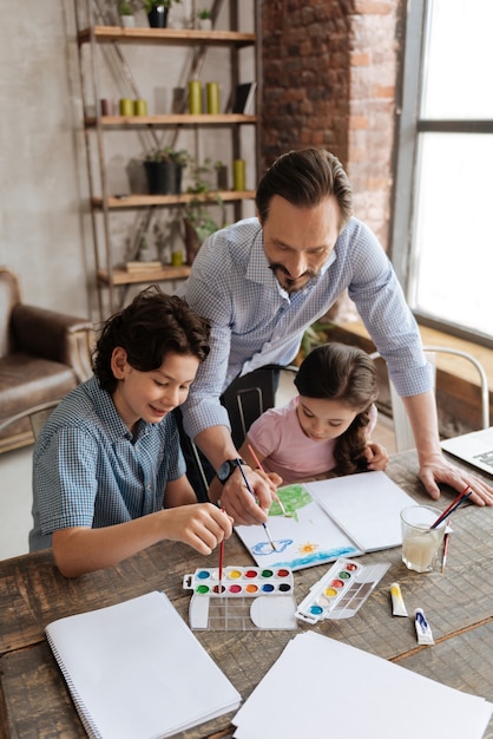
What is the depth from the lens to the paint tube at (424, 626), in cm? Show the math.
Opposite edges: (418, 607), (426, 645)
Physical span parallel to the image plane ≈ 6.1 cm
Span in the image = √((426 − 418)² + (645 − 607)²) = 39 px
Focal length ≈ 660 px
Depth = focal length × physical span / span in the image = 660 × 6.1 / 39 = 103.2 cm
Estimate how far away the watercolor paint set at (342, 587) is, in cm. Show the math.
Opposite edges: (295, 616), (389, 564)
Physical span parallel to the image plane ≈ 18.6 cm
Span in the image = √((389 − 295)² + (616 − 564)²) = 107 px
Depth = focal length × physical span / span in the image = 660 × 18.6 / 107 = 114.7 cm
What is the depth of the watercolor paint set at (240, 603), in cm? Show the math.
Opposite edges: (182, 588), (293, 586)
Physical span parallel to the image plane ≈ 18.8 cm
Span in the image = √((293 − 182)² + (588 − 586)²) = 111 px
Depth = focal length × physical span / span in the image = 660 × 18.8 / 111 = 111.8 cm
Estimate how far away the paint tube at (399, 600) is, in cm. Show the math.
Opposite edges: (393, 583), (403, 617)
Physical span parallel to the image plane ≈ 6.0 cm
Span in the image = √((403 − 393)² + (617 − 583)²) = 35 px
Depth = focal length × physical span / span in the image = 660 × 6.0 / 35 = 113.1 cm
